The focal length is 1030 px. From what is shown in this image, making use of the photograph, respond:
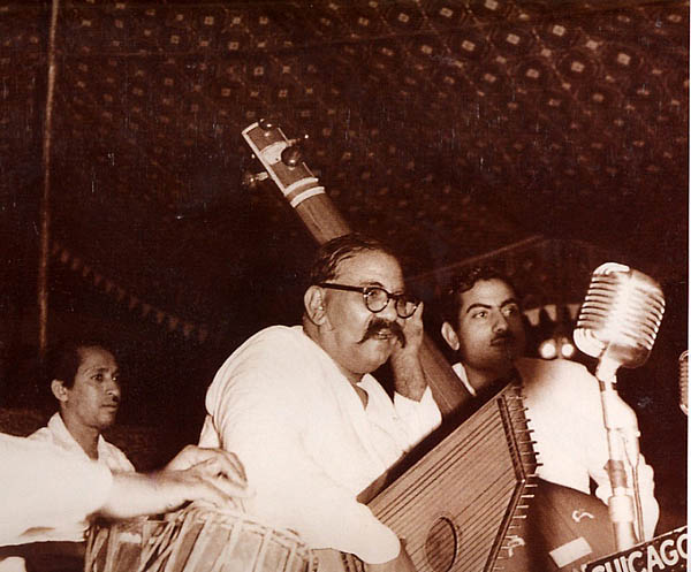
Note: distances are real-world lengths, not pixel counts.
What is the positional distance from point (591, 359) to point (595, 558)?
0.75 meters

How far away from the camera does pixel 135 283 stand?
4.04 meters

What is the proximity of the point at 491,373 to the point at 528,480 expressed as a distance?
16.9 inches

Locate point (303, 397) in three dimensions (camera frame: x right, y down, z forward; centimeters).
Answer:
(-16, 42, 387)

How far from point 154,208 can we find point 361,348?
0.99 m

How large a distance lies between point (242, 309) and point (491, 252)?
1.01m

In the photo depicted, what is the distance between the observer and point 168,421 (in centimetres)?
388

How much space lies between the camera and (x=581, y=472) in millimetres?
3914

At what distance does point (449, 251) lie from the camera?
13.4ft

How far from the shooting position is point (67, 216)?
13.4 feet

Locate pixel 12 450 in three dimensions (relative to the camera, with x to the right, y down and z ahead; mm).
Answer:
(-1246, 615, 3848)

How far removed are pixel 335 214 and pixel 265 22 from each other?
85 centimetres

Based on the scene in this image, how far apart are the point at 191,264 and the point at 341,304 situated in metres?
0.61

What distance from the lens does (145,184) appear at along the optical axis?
409 cm

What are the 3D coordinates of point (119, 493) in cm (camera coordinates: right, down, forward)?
(-83, 76, 378)

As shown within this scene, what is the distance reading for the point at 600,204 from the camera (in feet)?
13.5

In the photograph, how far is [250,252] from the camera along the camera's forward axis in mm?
4059

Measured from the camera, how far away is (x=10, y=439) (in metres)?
3.86
